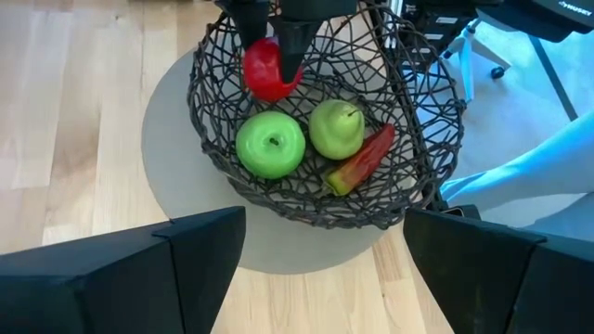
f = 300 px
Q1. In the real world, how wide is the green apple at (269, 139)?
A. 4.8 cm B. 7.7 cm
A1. B.

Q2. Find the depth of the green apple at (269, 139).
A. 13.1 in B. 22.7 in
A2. A.

